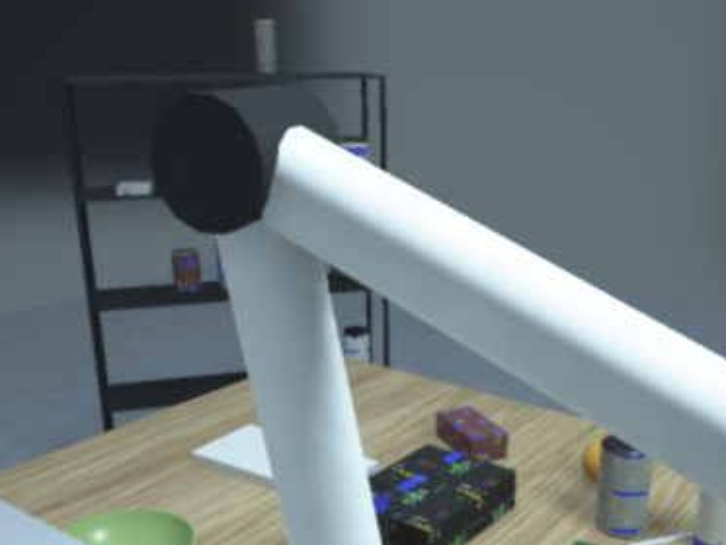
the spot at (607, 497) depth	114.5 cm
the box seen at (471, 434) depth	138.0 cm
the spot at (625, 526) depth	114.2 cm
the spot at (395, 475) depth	122.1 cm
